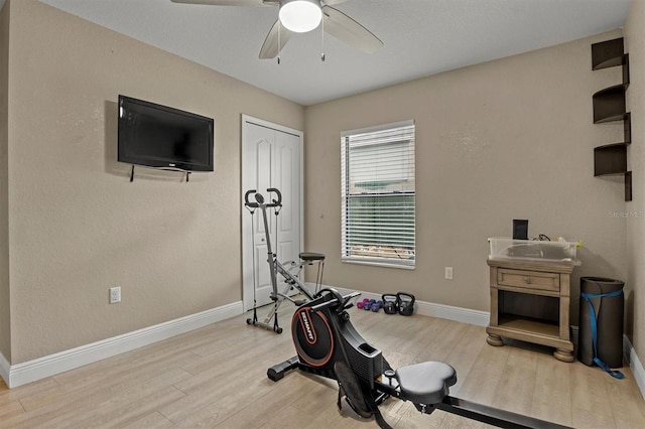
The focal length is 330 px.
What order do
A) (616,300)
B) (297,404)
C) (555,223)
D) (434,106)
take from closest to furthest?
(297,404) < (616,300) < (555,223) < (434,106)

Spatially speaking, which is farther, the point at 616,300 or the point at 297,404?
the point at 616,300

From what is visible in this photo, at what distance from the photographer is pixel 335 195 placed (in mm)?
4520

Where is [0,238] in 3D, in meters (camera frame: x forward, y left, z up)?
(2.41, 2.32, -0.17)

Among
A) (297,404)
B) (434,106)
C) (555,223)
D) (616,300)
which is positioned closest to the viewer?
(297,404)

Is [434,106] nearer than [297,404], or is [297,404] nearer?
[297,404]

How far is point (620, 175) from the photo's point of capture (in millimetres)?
2744

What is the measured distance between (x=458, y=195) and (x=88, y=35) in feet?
11.9

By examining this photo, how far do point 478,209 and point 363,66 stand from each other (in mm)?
1901

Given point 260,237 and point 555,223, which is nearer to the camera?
point 555,223

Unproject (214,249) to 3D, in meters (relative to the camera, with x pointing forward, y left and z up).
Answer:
(3.59, 1.17, -0.37)

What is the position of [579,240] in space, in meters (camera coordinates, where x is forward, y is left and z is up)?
(2.93, -2.26, -0.23)

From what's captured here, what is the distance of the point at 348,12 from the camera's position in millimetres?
2514

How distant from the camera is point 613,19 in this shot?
2.60 meters

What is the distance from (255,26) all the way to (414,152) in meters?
2.14

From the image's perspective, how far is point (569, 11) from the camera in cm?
250

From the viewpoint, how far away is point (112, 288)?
2.77 m

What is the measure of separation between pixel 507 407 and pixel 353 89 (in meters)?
3.50

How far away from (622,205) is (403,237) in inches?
77.9

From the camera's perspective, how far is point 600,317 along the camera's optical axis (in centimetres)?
247

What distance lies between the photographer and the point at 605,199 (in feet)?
9.25

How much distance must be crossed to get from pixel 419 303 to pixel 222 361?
222 centimetres

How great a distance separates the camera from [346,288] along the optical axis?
14.5 ft
